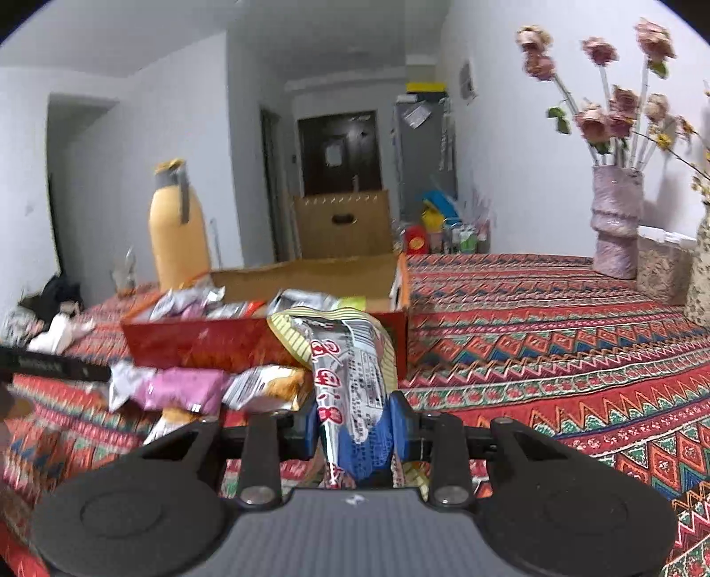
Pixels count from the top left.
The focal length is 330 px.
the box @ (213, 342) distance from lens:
301 millimetres.
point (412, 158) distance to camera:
2791 millimetres.
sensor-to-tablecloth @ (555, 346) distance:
320 millimetres.
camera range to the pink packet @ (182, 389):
254 millimetres.
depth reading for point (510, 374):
285 millimetres.
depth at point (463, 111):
2112 millimetres.
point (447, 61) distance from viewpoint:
2234 millimetres.
